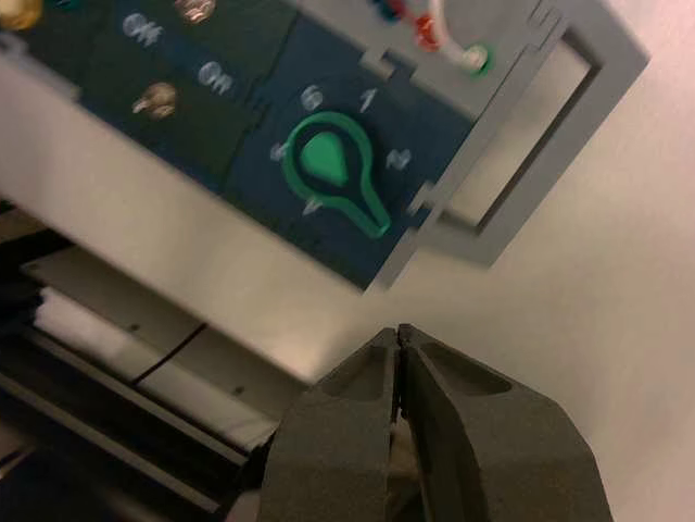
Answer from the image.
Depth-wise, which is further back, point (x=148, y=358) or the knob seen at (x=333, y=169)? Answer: Point (x=148, y=358)
